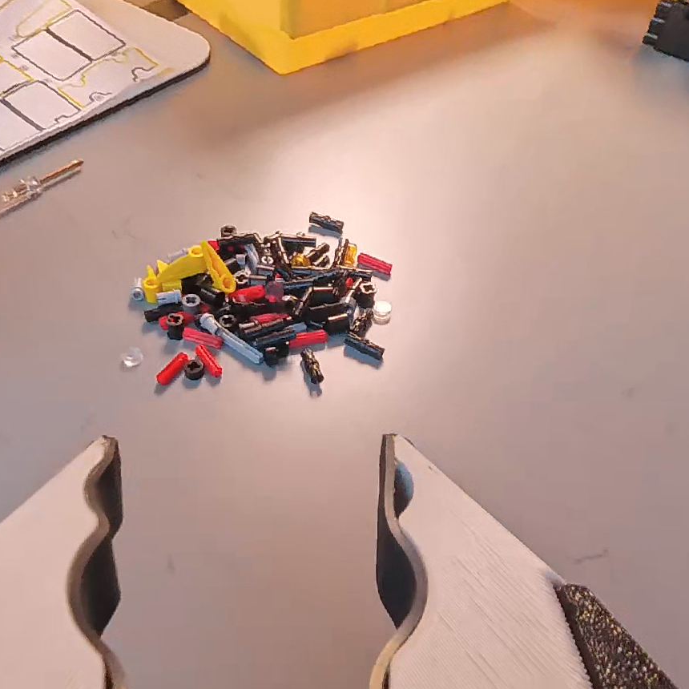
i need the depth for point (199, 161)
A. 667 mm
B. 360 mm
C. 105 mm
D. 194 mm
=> B. 360 mm
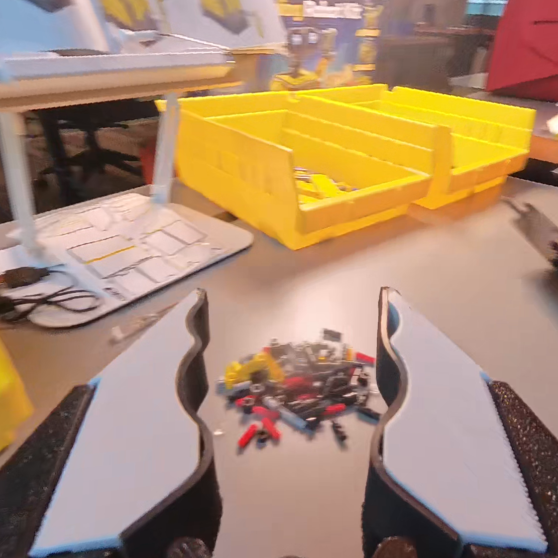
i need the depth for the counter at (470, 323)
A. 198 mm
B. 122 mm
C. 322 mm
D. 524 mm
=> C. 322 mm
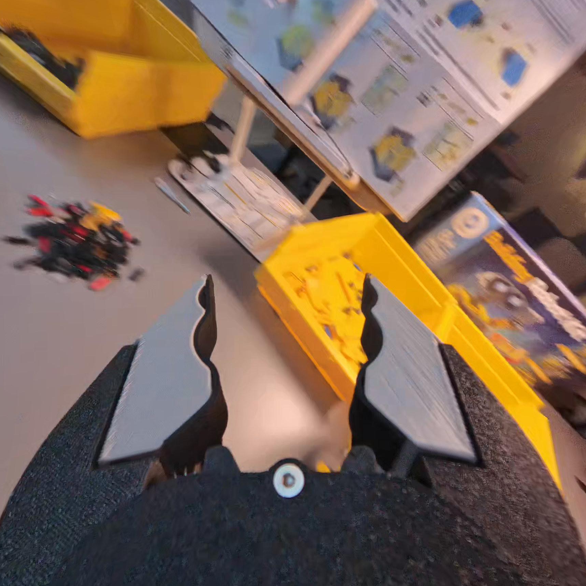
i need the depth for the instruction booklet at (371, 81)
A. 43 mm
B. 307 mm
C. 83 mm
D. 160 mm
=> B. 307 mm
